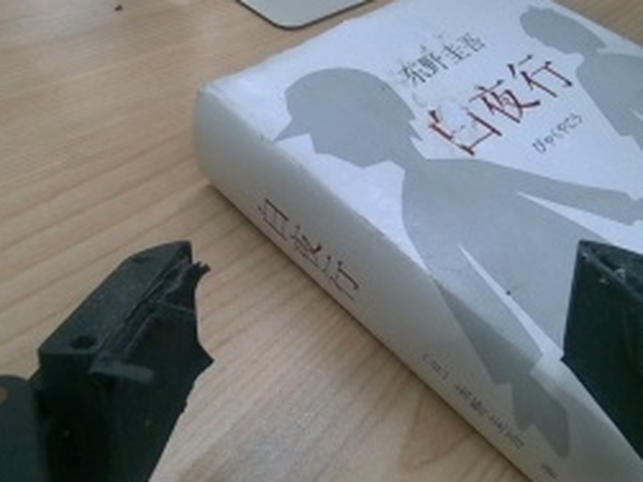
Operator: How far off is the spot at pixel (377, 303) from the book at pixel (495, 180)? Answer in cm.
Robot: 4.6 cm
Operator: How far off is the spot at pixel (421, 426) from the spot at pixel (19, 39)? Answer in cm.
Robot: 21.5 cm
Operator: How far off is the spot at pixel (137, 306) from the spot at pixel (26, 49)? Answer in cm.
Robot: 19.4 cm
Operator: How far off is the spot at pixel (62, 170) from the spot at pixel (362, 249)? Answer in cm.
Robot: 11.0 cm
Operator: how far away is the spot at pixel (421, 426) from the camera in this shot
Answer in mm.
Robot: 147 mm
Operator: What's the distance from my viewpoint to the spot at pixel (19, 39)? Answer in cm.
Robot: 22.7 cm
